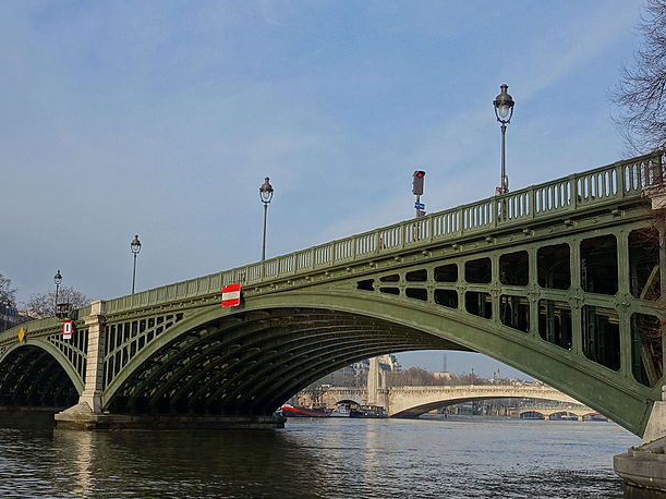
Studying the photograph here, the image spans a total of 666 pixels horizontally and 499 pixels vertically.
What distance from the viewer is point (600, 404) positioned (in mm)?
20235

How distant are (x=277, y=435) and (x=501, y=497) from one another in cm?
3448

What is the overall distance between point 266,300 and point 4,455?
13462 millimetres

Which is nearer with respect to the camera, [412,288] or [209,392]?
[412,288]

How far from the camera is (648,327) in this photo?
68.3 feet

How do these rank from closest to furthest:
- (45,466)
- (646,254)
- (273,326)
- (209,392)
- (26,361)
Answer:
(646,254) → (45,466) → (273,326) → (209,392) → (26,361)

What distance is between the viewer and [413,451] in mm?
43788

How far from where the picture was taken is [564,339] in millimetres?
24632

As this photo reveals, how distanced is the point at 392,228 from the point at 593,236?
358 inches

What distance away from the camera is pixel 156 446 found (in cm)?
3886

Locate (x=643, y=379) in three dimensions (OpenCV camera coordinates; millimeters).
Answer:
(8118, 3412, 20863)

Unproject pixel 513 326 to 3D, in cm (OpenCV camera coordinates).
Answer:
(548, 233, 2404)

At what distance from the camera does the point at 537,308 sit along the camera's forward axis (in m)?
22.5

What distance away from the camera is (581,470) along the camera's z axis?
1284 inches

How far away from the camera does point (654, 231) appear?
19.6 meters

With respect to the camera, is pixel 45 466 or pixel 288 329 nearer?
pixel 45 466

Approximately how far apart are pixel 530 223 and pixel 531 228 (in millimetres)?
187

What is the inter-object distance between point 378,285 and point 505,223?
708 centimetres

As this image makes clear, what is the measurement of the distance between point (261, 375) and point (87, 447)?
20.2 meters

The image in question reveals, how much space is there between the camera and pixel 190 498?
792 inches

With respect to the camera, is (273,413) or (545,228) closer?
(545,228)

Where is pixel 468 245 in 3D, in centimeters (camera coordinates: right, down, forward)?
(433, -12, 2543)

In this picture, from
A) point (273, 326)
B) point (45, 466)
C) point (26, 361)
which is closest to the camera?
point (45, 466)
